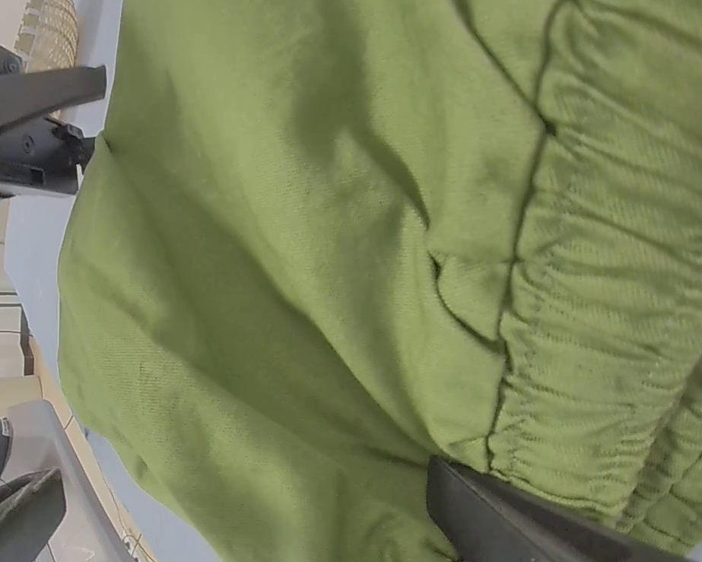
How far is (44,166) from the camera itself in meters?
0.17

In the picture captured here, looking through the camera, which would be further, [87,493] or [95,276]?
[87,493]

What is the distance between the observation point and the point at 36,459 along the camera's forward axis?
29.3cm

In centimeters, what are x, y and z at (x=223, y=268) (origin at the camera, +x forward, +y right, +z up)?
(11.7, -3.9, 0.4)

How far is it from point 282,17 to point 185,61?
40 millimetres

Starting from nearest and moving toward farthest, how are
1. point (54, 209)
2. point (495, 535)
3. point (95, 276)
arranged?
point (495, 535) → point (95, 276) → point (54, 209)

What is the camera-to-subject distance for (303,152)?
0.09 metres

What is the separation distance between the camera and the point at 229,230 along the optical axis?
4.65 inches

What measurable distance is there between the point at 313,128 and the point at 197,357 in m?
0.07

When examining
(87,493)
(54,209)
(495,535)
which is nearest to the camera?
(495,535)

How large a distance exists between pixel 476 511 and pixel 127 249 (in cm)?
12.1

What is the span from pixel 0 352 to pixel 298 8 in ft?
12.87

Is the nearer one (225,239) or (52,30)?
(225,239)

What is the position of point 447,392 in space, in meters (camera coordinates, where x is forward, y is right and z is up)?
(0.090, 0.023, -0.025)

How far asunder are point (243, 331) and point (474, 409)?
0.217 ft

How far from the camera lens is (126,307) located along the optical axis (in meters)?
0.11

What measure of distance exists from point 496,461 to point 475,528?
16mm

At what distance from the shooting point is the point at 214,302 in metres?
0.11

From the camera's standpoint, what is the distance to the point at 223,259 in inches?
4.64

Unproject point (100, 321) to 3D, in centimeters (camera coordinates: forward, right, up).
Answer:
(10.7, -7.9, -1.3)

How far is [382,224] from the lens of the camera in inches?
3.69

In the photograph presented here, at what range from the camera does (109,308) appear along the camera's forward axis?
10.7 centimetres

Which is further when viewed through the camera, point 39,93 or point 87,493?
point 87,493
